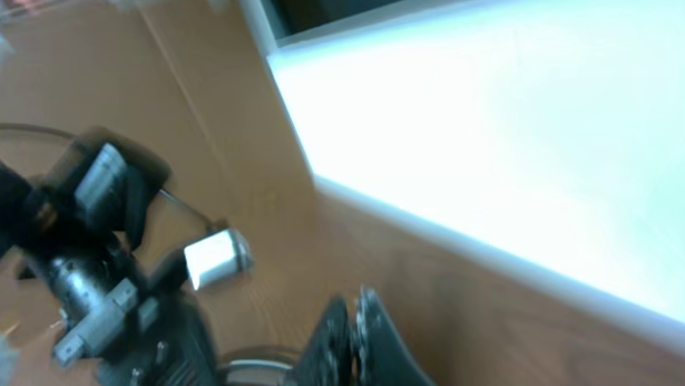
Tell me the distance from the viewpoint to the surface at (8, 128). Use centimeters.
about 71.4 centimeters

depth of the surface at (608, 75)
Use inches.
about 12.5 inches

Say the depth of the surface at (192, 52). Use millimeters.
about 842 millimeters

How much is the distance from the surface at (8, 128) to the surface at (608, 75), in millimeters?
about 986 millimeters

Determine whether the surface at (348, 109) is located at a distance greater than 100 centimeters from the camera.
no

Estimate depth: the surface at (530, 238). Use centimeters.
about 48.4 centimeters

